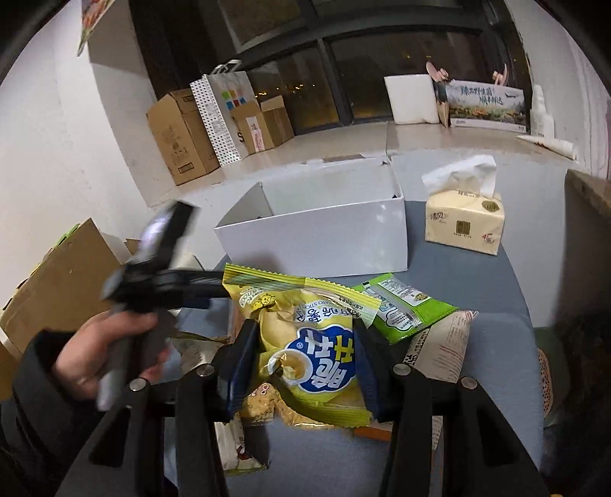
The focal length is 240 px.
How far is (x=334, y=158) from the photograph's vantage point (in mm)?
472

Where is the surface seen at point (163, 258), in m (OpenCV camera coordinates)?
(-0.123, -0.005, 0.184)

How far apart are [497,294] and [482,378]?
12.8 cm

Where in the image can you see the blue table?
(493, 291)

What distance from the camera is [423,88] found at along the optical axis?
1.716ft

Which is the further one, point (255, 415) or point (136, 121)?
point (136, 121)

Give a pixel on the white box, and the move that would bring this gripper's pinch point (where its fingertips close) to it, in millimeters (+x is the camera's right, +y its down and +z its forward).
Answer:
(316,236), offset (20, -75, 192)

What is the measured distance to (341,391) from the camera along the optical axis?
9.6 cm

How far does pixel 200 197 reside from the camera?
0.673 meters

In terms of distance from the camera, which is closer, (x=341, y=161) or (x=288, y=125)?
(x=341, y=161)

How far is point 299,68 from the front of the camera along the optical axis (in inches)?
29.79

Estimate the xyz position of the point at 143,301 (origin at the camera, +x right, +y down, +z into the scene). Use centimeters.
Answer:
(-12.9, 3.0, 15.9)

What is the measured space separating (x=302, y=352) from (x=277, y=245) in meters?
0.262

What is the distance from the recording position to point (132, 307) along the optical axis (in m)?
0.151

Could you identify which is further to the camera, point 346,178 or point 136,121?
point 136,121

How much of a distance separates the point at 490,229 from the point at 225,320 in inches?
17.27

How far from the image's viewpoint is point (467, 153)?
0.345 meters

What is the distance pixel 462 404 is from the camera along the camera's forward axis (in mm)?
52

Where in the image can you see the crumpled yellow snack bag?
(306,356)

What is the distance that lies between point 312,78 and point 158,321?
105.7 centimetres
